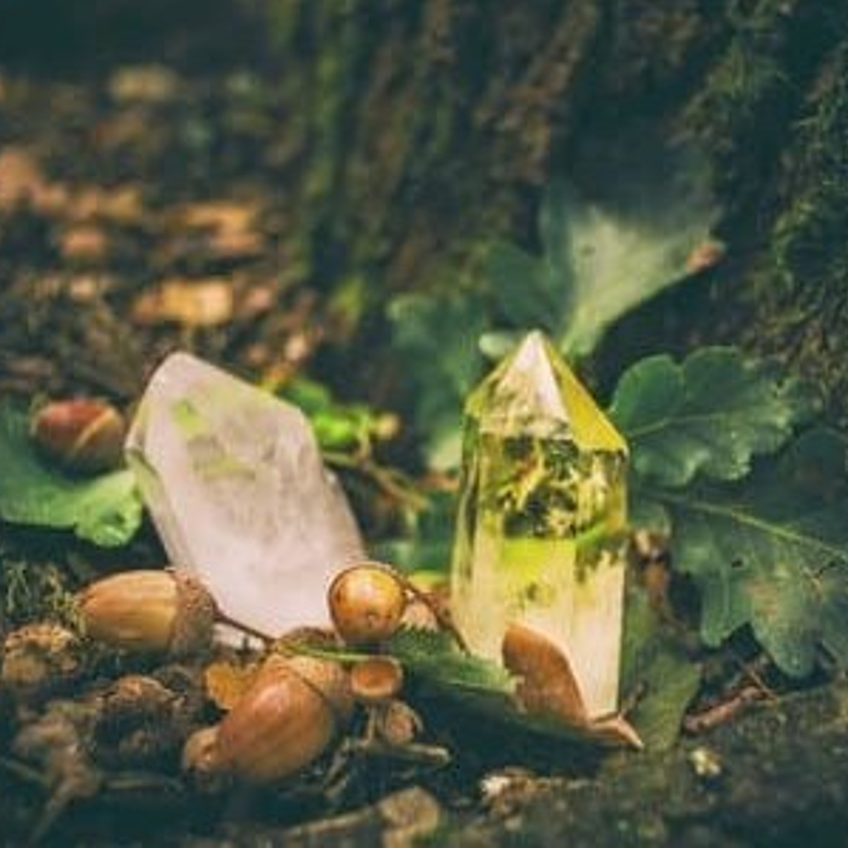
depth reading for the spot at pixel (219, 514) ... 33cm
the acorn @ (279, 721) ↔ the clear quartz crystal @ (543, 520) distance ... 6cm
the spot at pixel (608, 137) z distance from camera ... 37cm
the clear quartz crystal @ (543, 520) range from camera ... 31cm
